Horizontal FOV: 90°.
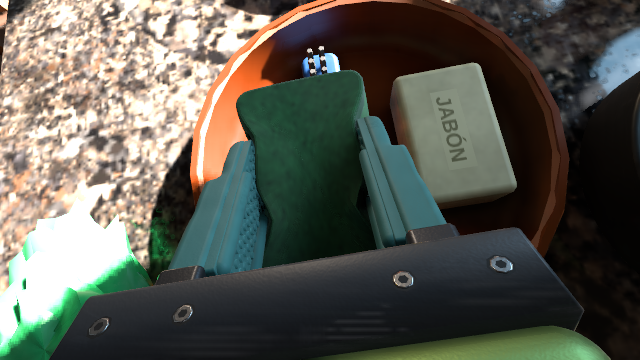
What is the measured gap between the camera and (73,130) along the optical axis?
274 millimetres

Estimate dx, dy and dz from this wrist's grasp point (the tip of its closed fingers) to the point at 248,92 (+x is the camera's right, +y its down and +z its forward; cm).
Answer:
(-3.0, -3.1, 0.3)

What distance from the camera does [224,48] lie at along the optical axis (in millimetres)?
275

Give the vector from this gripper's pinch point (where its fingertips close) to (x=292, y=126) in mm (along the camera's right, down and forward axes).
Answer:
(-8, -13, -5)

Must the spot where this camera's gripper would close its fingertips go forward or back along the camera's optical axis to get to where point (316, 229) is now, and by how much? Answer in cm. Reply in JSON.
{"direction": "back", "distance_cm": 2.1}

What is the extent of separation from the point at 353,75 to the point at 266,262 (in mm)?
92

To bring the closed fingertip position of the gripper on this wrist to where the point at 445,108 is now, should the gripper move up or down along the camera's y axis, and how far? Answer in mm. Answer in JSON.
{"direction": "up", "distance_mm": 31}

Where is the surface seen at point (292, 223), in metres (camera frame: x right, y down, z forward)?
(-0.011, 0.018, 0.133)

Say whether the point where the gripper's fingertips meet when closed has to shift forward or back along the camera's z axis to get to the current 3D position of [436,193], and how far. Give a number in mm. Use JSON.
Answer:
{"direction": "forward", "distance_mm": 30}

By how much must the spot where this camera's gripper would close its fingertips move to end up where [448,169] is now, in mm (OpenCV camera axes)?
(79, 6, 32)

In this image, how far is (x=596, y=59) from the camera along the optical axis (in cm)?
23.2

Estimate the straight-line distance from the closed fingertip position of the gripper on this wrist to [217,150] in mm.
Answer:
100

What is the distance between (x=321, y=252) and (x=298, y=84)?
80 mm

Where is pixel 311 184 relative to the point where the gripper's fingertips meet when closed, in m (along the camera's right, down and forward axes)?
(0.001, 0.014, -0.015)

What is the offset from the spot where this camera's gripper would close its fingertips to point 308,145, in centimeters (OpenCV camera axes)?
(0.0, -0.4, -0.9)

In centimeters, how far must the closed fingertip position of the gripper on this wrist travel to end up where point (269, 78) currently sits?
12.3

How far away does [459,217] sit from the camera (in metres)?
0.21

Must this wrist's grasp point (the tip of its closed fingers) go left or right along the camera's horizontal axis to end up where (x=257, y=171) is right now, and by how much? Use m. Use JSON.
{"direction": "left", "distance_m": 0.022}

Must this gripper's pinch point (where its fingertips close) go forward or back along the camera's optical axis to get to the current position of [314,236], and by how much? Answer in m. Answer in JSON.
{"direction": "back", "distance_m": 0.022}

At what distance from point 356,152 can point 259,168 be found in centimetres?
4.2
